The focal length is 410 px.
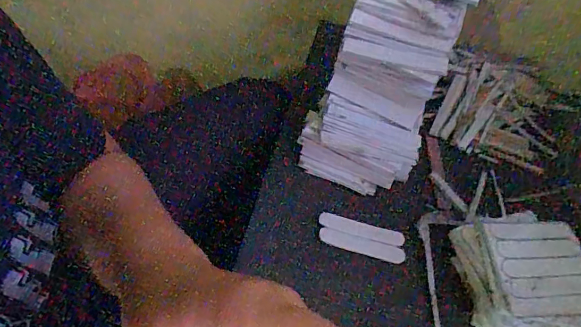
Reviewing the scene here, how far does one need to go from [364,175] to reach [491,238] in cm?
13.8

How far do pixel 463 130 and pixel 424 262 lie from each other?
198 millimetres

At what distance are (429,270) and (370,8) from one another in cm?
27.3

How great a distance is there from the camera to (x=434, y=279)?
0.409m

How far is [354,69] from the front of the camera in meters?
0.449

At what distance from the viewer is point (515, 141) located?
1.762 feet

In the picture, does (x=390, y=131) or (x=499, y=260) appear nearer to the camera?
(x=499, y=260)

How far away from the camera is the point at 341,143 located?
1.489 feet

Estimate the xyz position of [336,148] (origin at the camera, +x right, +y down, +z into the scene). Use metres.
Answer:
(0.051, -0.016, 0.455)

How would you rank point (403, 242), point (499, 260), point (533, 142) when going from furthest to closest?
point (533, 142) → point (403, 242) → point (499, 260)

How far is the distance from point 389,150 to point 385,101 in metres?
0.054

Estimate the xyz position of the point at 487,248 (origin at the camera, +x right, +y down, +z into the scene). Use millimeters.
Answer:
(187, 80, 395)

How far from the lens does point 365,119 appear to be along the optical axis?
457 millimetres

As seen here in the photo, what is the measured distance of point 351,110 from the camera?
18.00 inches

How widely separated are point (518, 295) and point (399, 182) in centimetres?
15.3

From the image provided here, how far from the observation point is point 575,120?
54.5 cm

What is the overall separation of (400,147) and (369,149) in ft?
0.111

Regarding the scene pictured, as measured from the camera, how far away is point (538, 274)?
0.385 m

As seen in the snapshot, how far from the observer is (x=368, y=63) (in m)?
0.444

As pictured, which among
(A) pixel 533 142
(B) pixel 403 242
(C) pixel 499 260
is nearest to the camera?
(C) pixel 499 260

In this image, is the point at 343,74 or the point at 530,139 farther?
the point at 530,139

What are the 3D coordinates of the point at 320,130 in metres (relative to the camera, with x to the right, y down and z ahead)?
(0.034, -0.036, 0.451)

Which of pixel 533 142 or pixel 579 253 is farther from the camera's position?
pixel 533 142
